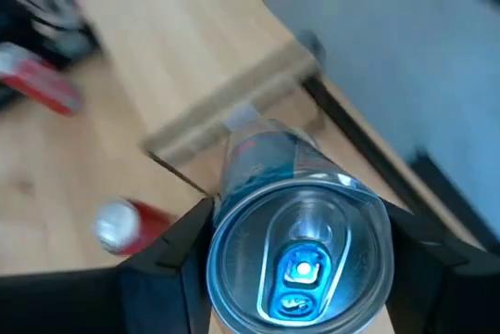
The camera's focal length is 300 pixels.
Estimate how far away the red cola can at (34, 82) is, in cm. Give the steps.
Real size: about 6.5 cm
Edges: (28, 95), (47, 61)
Apparent size = sqrt((47 - 28)^2 + (95 - 61)^2) = 39 px
Depth = focal length * real size / apparent size = 300 * 6.5 / 39 = 50.0 cm
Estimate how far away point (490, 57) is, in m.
1.200
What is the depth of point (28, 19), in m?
0.498
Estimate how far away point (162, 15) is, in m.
0.416
